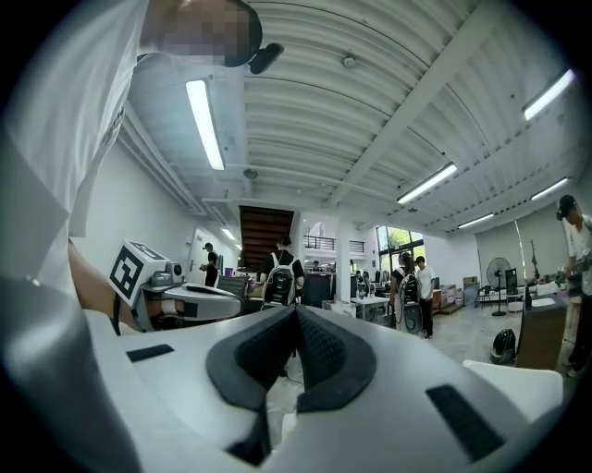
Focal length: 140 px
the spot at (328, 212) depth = 295 cm
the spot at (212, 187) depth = 265 cm
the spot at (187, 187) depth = 255 cm
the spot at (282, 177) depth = 237 cm
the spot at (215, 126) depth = 108 cm
